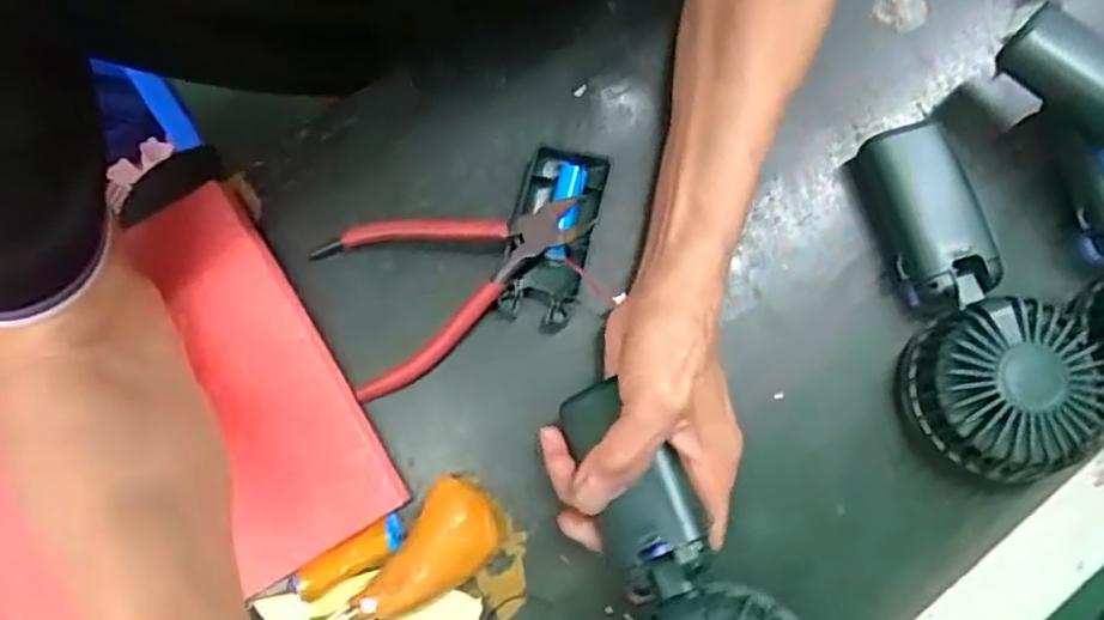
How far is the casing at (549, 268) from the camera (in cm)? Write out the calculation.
Opposite edges: (586, 153), (543, 333)
True size parallel to the image plane ~ 9.9 cm
Size in the image = sqrt((586 - 543)**2 + (333 - 153)**2) = 185 px
Focal length ~ 760 px
Depth = focal length * true size / size in the image = 760 * 9.9 / 185 = 40.7 cm
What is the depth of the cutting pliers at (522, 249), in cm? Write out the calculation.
Opposite edges: (355, 396), (579, 197)
True size parallel to the image plane ~ 15.7 cm
Size in the image = sqrt((579 - 355)**2 + (396 - 197)**2) = 300 px
Depth = focal length * true size / size in the image = 760 * 15.7 / 300 = 39.8 cm
